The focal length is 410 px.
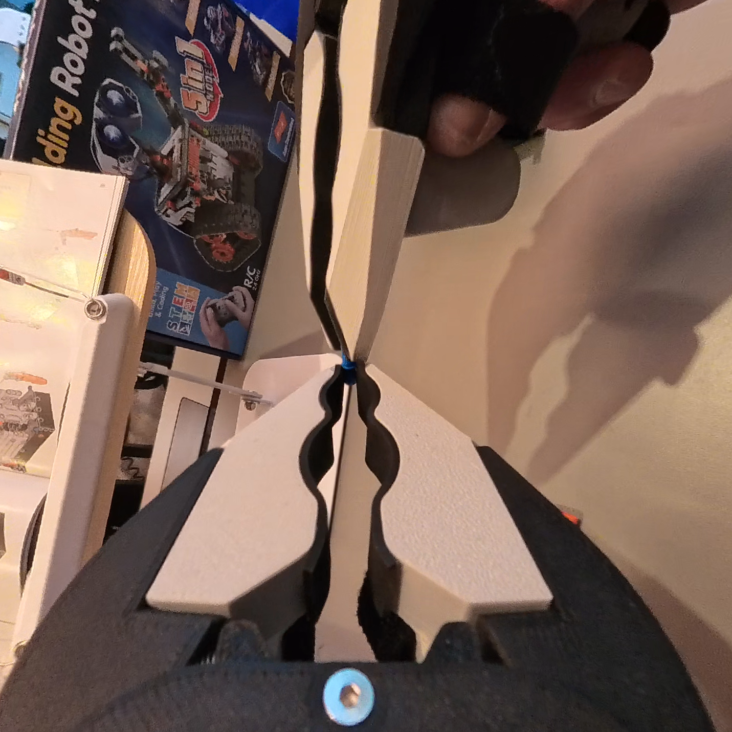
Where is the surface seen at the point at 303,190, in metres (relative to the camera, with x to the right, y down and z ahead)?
(-0.022, -0.061, 0.154)

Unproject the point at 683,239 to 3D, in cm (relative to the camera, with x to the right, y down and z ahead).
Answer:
(14.4, -5.6, 20.1)

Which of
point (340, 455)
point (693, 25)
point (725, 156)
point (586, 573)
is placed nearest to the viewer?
point (586, 573)

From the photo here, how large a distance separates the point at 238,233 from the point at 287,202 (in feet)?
0.216

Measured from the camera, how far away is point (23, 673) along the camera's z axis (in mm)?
49

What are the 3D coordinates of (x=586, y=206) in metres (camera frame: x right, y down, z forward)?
(0.118, -0.083, 0.236)

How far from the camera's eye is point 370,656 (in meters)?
0.256

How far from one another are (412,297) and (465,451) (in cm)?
22.5

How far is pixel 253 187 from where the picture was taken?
453 mm

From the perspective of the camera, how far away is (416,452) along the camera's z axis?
92mm

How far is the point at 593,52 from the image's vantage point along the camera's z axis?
0.474 feet

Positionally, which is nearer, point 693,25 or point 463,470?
point 463,470

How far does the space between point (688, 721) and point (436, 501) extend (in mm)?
44

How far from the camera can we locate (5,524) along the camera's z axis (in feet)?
0.679

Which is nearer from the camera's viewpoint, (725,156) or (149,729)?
(149,729)

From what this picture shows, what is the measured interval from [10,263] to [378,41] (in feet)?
0.854

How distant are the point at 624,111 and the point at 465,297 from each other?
11.9 centimetres

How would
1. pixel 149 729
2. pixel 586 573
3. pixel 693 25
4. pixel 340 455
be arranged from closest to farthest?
1. pixel 149 729
2. pixel 586 573
3. pixel 693 25
4. pixel 340 455

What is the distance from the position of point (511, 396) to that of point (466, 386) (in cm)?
3.0

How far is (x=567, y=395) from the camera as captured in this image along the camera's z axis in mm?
216

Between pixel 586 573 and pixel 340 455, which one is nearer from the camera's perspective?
pixel 586 573

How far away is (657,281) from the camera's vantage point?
0.666 feet

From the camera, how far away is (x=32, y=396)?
22.7cm
